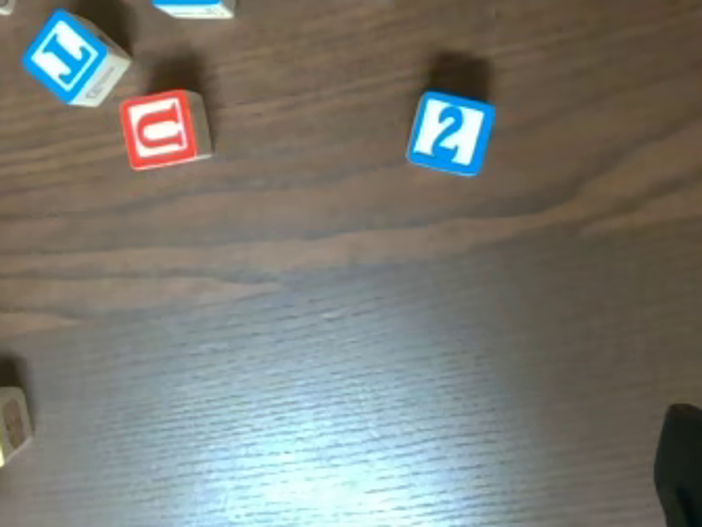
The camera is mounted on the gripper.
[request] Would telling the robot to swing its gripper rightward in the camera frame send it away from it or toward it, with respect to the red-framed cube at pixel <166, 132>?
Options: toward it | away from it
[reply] away from it
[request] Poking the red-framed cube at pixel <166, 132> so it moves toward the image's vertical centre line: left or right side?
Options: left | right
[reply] left
